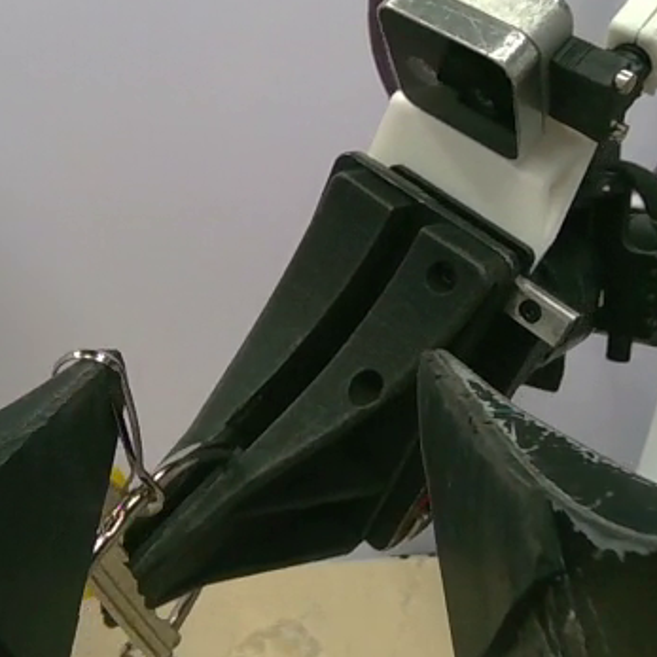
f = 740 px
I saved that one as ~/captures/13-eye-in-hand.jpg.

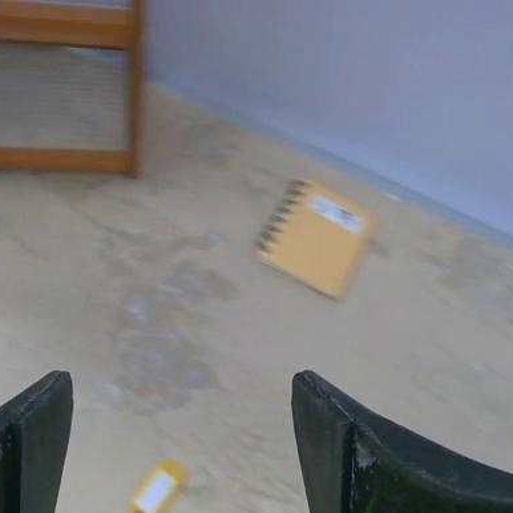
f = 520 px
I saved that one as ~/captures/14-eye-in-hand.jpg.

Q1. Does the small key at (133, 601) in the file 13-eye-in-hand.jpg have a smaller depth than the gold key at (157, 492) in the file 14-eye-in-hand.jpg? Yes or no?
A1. yes

